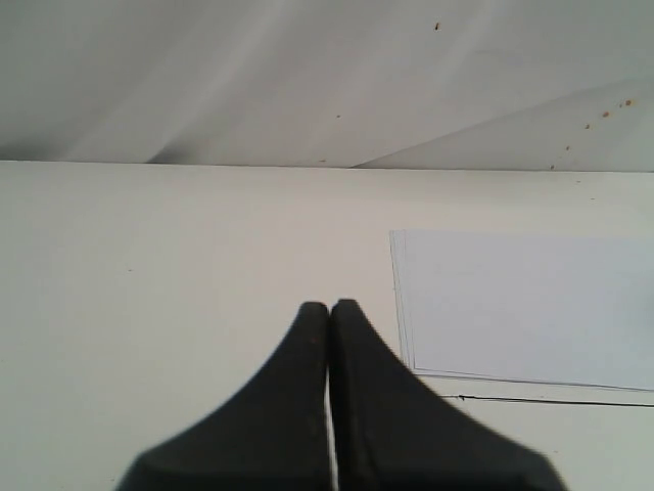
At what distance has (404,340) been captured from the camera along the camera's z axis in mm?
404

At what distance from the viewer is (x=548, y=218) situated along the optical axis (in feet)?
1.915

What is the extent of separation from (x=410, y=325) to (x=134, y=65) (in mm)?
439

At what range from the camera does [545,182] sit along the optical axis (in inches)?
26.38

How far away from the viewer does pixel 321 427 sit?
66 millimetres

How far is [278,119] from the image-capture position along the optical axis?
646 mm

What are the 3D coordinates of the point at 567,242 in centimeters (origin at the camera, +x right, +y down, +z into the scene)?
(25.7, 2.1, 53.7)

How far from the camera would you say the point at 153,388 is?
361 mm

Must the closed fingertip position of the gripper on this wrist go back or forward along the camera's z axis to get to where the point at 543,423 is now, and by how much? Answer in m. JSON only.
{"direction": "forward", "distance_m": 0.222}

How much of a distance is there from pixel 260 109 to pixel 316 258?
0.234 meters

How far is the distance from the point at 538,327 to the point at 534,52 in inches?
13.68

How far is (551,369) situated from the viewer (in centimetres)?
38.2

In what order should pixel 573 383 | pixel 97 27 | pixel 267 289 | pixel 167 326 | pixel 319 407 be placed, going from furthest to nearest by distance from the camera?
pixel 97 27, pixel 267 289, pixel 167 326, pixel 573 383, pixel 319 407

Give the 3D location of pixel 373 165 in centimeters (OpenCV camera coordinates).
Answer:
(6.6, -8.0, 69.4)

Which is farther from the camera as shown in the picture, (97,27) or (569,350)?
(97,27)

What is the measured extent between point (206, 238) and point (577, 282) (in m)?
0.368

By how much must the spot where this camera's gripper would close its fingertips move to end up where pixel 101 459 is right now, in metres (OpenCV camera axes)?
(-0.140, 0.114, 0.194)

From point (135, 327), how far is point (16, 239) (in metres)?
0.209

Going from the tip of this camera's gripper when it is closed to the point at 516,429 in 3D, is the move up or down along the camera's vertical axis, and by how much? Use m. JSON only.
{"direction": "down", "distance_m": 0.105}

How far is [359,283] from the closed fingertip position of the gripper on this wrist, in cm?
35.1

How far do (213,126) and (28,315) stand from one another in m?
0.320

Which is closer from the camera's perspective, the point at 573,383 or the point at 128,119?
the point at 573,383

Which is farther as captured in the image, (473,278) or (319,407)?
(473,278)

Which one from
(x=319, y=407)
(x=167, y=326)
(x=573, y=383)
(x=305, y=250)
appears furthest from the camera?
(x=305, y=250)

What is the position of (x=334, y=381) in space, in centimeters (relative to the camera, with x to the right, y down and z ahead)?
(0.2, 3.2, 10.1)

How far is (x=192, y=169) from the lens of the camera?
2.235ft

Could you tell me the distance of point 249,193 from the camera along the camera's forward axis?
0.624 meters
